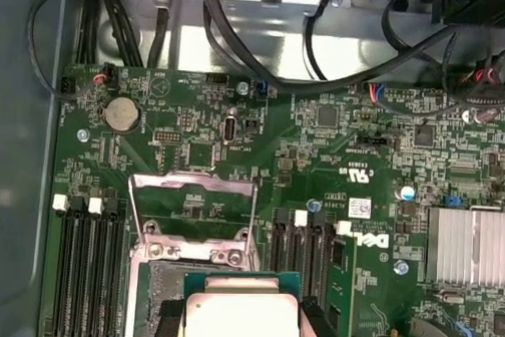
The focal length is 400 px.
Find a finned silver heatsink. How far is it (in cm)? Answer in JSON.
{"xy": [473, 244], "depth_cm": 22.2}
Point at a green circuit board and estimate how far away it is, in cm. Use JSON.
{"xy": [333, 154], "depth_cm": 23.7}
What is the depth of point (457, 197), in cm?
23.0
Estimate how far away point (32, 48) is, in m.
0.206
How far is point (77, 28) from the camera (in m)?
0.262
